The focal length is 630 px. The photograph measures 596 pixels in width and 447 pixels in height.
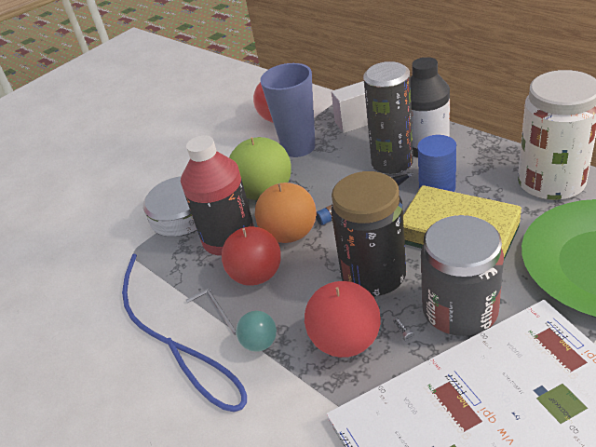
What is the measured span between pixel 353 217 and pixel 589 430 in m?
0.259

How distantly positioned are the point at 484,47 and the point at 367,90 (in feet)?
1.636

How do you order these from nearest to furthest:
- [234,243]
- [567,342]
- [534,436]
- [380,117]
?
[534,436] < [567,342] < [234,243] < [380,117]

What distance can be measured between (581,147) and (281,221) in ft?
1.067

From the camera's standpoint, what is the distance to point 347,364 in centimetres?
59.5

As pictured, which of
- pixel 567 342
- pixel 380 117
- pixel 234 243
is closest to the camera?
pixel 567 342

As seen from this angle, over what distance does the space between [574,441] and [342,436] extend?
0.599ft

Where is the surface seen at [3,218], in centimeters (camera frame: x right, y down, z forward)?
(-41.0, -0.7, 85.9)

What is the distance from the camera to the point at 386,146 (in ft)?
2.510

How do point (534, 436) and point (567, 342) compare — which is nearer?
point (534, 436)

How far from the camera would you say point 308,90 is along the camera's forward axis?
2.616 feet

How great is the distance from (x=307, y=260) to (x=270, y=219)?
6.4 cm

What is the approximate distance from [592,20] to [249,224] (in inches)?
25.27

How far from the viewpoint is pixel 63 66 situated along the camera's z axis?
120.3 centimetres

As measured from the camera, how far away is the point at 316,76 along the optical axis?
149.2 centimetres

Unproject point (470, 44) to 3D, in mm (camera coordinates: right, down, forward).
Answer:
(313, -325, 1145)

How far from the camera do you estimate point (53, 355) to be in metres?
0.659

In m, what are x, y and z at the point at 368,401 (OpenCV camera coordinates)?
(0.062, 0.157, 0.552)

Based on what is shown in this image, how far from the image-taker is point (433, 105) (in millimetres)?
760

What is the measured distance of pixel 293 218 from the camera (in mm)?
690

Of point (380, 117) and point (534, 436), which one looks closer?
point (534, 436)

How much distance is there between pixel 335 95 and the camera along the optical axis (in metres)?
0.862
